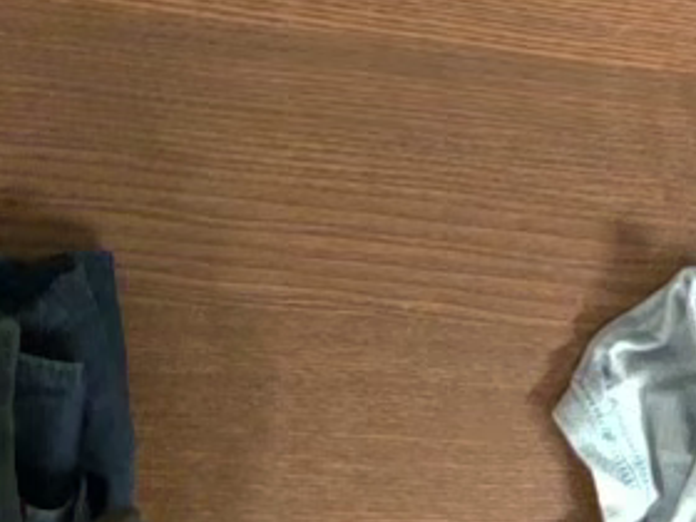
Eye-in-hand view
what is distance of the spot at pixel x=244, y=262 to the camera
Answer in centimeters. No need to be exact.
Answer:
30 centimeters
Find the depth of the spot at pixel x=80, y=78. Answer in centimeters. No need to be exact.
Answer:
30 centimeters
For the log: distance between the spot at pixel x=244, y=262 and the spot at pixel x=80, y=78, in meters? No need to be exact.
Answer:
0.09 meters
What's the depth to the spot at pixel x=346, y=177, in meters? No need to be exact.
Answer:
0.30 meters
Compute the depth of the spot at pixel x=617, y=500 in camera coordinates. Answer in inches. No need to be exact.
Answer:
11 inches
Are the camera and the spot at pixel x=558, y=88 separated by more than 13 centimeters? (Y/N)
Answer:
Y
